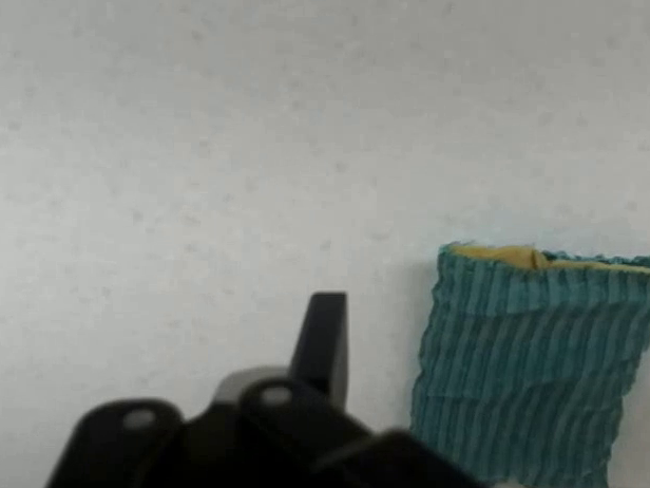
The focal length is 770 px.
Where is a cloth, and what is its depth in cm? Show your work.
Position in the image: (533, 362)
Endpoints: (419, 348), (634, 378)
Span in pixels = sqrt((634 - 419)^2 + (378 - 348)^2) = 217 px
Physical span ≈ 7.8 cm
Depth = focal length * physical span / span in pixels = 770 * 7.8 / 217 = 27.7 cm
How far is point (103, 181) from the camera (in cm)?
27.6
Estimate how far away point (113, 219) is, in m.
0.280
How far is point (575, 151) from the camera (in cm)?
26.8
